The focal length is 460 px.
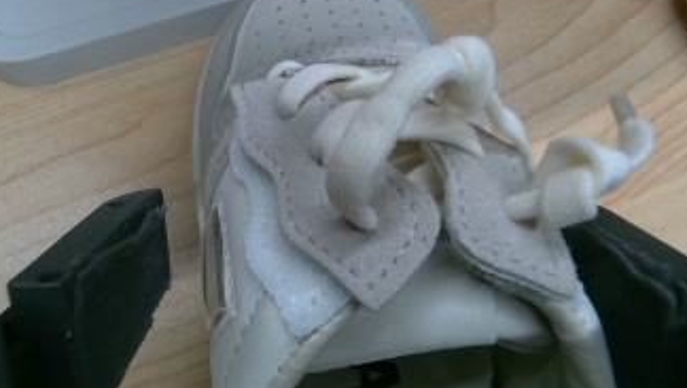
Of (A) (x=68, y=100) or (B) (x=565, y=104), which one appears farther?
(B) (x=565, y=104)

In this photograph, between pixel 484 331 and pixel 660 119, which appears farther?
pixel 660 119

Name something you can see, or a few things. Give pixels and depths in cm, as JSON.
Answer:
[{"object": "shoe", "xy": [331, 30], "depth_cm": 9.3}]

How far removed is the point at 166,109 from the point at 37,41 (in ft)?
0.141

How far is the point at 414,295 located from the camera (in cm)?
6.2

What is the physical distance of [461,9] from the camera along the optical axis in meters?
0.169

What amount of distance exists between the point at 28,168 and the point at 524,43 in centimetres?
16.8

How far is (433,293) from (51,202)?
114 mm

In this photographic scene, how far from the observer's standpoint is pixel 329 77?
0.073 meters

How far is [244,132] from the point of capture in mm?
72

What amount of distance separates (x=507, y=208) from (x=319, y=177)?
0.084 ft

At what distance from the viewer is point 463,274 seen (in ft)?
0.209

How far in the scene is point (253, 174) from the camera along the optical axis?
0.069m

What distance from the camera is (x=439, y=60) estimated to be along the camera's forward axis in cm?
5.5

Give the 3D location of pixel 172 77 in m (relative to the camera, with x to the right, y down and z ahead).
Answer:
(-0.056, -0.038, 0.144)

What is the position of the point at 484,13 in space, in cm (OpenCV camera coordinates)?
(5.1, -6.5, 17.0)

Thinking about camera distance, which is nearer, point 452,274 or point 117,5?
point 452,274

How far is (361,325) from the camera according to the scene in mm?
61
